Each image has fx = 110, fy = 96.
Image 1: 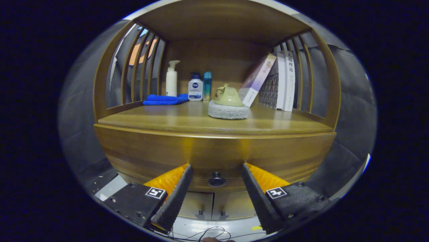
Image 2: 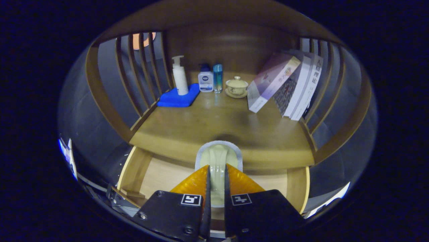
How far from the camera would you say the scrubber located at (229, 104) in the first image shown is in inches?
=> 6.7
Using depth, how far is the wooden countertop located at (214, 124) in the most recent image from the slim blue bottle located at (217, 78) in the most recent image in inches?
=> 8.3
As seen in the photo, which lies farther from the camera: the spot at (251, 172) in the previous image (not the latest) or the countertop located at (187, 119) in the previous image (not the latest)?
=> countertop located at (187, 119) in the previous image (not the latest)
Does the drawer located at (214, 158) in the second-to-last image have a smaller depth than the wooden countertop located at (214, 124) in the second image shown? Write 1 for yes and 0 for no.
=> 1
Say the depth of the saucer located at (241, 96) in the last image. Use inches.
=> 15.1
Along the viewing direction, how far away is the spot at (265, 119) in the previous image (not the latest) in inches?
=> 7.2
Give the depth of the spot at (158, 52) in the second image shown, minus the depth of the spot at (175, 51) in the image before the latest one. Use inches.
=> -3.4
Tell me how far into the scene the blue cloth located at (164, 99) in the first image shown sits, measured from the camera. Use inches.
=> 12.5
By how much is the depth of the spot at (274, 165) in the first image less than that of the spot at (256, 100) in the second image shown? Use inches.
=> 6.3
